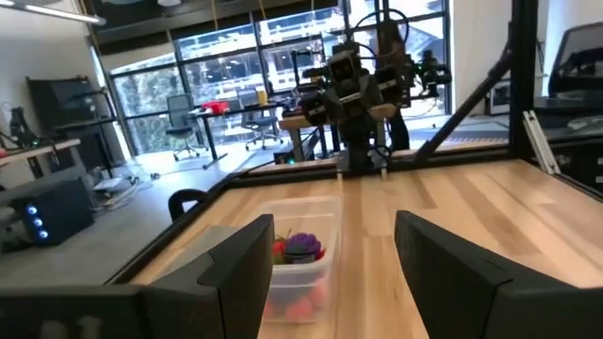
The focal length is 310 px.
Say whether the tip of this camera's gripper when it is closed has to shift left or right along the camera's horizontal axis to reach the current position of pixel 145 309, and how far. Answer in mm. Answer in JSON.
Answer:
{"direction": "left", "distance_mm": 29}

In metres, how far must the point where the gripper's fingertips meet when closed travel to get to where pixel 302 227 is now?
0.447

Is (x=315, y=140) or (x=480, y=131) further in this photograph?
(x=480, y=131)

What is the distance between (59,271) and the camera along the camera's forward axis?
2.262 metres

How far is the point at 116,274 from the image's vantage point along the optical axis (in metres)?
0.463

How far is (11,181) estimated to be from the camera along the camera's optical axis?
312.3 centimetres

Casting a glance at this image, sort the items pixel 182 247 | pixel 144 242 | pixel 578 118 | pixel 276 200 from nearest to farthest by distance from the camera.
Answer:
pixel 182 247 → pixel 276 200 → pixel 578 118 → pixel 144 242

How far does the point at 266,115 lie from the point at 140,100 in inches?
81.69

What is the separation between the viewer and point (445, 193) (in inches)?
23.08

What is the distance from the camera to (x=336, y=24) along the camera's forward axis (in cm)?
424.0

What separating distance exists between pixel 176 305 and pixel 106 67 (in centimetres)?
580.3

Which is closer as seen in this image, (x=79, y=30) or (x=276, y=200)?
(x=276, y=200)

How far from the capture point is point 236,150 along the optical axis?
4773mm

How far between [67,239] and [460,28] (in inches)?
208.97

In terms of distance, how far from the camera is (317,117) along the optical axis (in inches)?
23.75

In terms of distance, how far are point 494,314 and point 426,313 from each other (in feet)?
0.095

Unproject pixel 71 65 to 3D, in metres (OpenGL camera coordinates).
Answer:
(-3.374, 1.554, -4.359)

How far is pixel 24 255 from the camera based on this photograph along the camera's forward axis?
264.6 centimetres

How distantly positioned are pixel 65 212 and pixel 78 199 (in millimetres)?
179

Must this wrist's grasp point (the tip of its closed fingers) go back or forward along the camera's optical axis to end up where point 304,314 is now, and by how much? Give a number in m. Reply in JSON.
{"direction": "forward", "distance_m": 0.212}

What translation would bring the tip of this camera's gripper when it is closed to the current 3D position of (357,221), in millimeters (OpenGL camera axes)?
(83, -67, -426)

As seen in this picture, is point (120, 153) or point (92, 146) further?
point (120, 153)

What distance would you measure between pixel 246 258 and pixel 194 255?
449 millimetres

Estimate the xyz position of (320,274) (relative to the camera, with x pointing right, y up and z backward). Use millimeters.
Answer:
(15, -97, -291)

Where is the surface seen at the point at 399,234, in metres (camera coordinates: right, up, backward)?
(0.031, -0.020, -0.100)

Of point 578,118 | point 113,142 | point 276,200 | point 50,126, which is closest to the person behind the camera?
point 276,200

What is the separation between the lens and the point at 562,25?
115.02 inches
